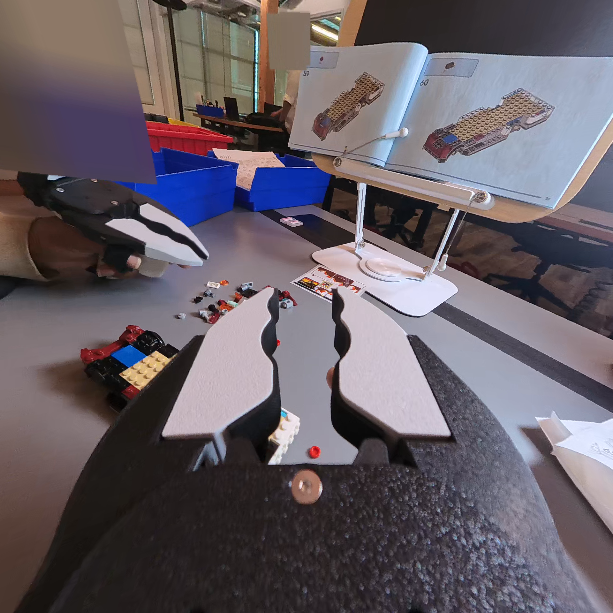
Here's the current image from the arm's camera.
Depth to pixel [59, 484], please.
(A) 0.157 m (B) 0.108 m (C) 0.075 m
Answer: (A) 0.157 m
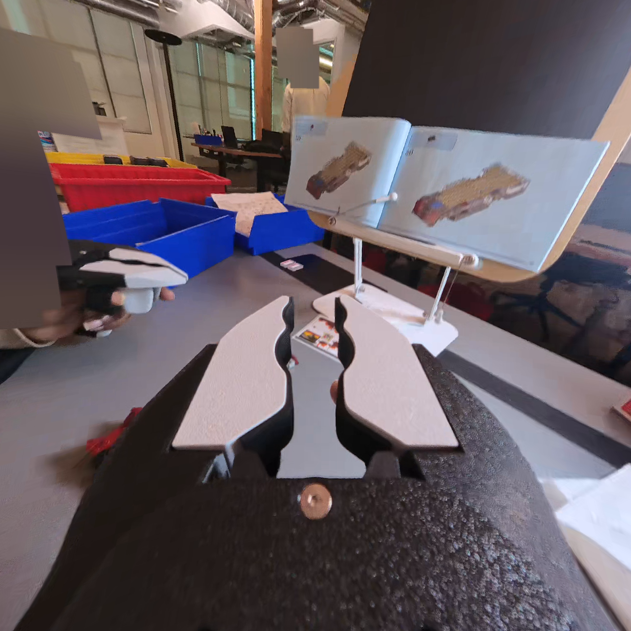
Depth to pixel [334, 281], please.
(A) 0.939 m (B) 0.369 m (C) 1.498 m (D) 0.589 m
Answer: (D) 0.589 m
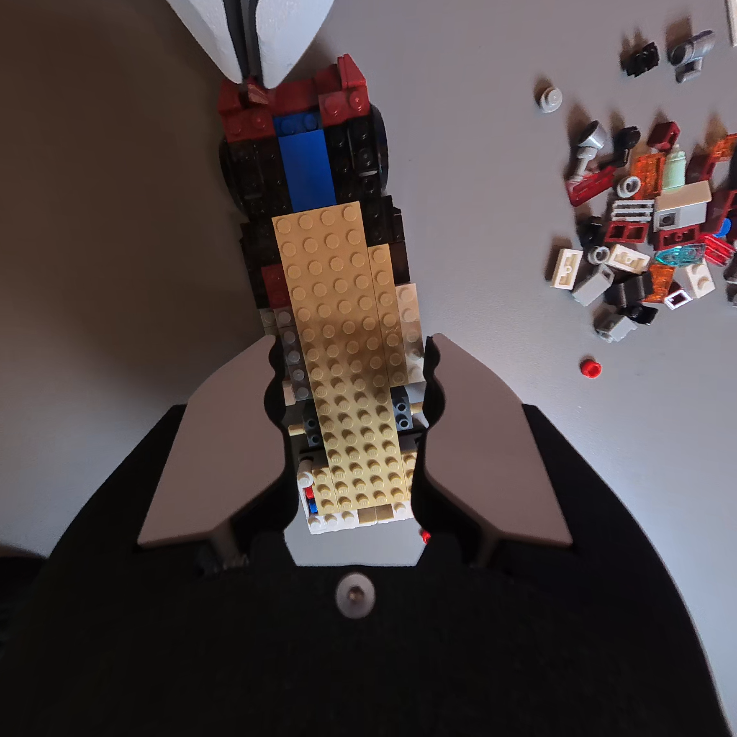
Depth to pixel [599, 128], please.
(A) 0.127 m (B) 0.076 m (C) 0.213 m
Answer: (A) 0.127 m
